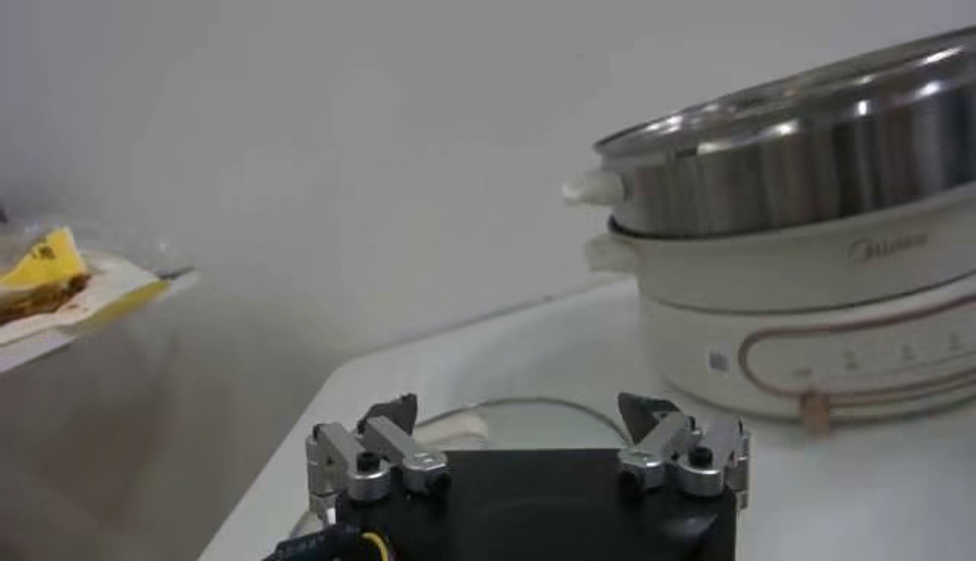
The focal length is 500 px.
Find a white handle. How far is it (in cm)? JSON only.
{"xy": [598, 188], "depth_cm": 39.9}
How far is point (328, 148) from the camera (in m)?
0.713
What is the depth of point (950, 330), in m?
0.301
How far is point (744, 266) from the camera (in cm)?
32.8
